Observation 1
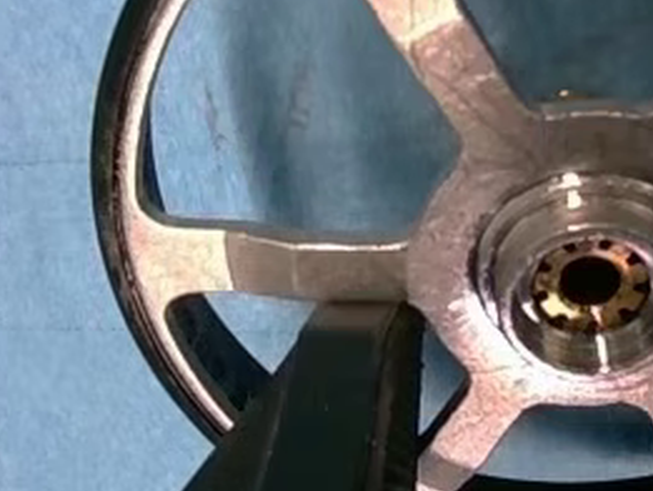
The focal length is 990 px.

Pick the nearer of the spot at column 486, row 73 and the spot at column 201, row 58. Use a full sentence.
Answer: Of the spot at column 486, row 73 and the spot at column 201, row 58, the lower depth value goes to the spot at column 486, row 73.
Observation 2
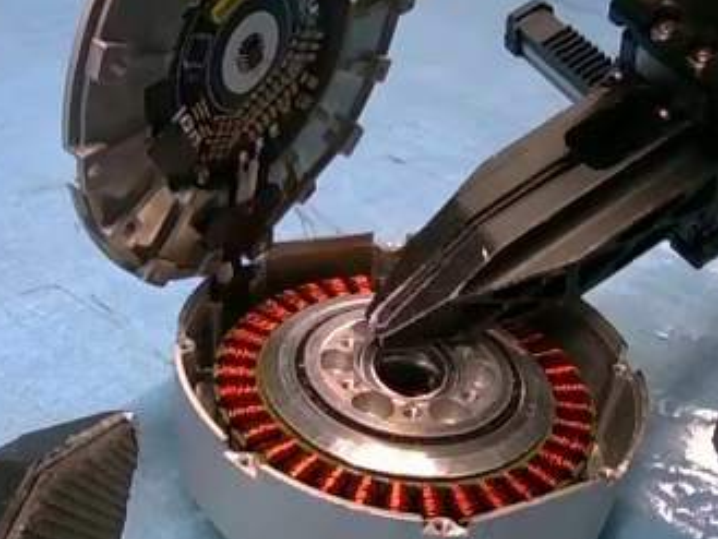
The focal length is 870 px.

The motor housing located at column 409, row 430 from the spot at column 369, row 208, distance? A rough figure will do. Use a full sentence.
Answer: Measured in 3D, the distance from the motor housing located at column 409, row 430 to the spot at column 369, row 208 is 144 mm.
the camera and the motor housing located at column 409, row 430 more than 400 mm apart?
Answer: no
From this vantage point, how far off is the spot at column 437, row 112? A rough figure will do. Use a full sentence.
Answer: The spot at column 437, row 112 is at a depth of 375 mm.
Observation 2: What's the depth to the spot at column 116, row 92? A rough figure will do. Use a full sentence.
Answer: The spot at column 116, row 92 is at a depth of 134 mm.
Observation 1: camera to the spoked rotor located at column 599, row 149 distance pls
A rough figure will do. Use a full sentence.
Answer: The spoked rotor located at column 599, row 149 is at a depth of 87 mm.
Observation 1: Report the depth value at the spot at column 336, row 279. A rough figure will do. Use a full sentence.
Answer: The distance between the lens and the spot at column 336, row 279 is 103 mm.
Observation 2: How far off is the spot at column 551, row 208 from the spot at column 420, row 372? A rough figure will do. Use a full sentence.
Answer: The spot at column 551, row 208 lies at a distance from the spot at column 420, row 372 of about 42 mm.
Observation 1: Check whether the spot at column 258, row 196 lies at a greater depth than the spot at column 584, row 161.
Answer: yes
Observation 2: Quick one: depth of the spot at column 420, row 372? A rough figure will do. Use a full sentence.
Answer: The estimated depth of the spot at column 420, row 372 from the camera is 176 mm.
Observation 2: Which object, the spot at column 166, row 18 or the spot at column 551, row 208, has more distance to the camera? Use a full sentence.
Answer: Between the spot at column 166, row 18 and the spot at column 551, row 208, the object deeper in the scene is the spot at column 551, row 208.
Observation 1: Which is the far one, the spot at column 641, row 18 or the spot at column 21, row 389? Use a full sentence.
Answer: From the camera's viewpoint, the farther of the spot at column 641, row 18 and the spot at column 21, row 389 is the spot at column 21, row 389.
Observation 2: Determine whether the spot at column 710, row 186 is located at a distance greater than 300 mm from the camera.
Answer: no
